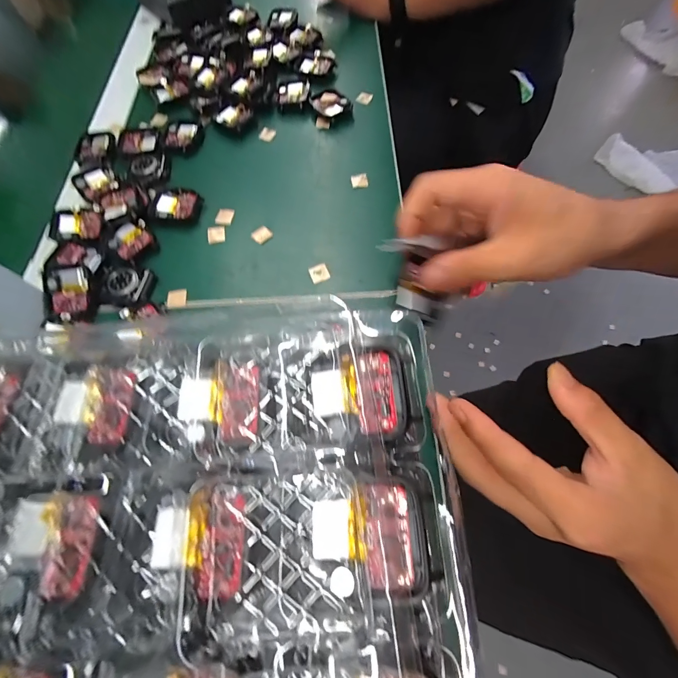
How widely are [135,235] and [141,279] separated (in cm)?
4.9

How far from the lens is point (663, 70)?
1.427m

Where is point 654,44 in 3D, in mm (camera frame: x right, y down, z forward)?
(1407, -1311, 1452)

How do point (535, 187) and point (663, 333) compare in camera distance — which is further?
point (663, 333)

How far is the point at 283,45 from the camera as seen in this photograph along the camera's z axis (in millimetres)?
398

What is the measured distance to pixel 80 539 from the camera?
4.52 inches

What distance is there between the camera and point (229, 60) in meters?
0.370

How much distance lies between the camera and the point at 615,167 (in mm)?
1231

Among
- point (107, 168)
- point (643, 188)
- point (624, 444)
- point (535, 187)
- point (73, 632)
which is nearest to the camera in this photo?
point (73, 632)

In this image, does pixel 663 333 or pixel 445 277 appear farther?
pixel 663 333

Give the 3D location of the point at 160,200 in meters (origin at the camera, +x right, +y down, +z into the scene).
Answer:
(-0.168, -0.130, 0.306)

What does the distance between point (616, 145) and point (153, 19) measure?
153.0cm

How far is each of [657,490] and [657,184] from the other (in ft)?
5.270

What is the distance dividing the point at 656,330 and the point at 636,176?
4.113 feet

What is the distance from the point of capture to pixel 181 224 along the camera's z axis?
0.299m

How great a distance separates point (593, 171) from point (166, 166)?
1.535 m

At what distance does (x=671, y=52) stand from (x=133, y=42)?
2187 millimetres

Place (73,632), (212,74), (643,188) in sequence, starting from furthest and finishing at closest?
(643,188) > (212,74) > (73,632)

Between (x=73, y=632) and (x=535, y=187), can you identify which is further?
(x=535, y=187)

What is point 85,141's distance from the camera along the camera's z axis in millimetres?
343

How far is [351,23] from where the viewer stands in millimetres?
414

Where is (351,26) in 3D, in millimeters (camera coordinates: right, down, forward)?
(16, -393, 410)

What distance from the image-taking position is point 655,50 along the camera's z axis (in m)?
1.444
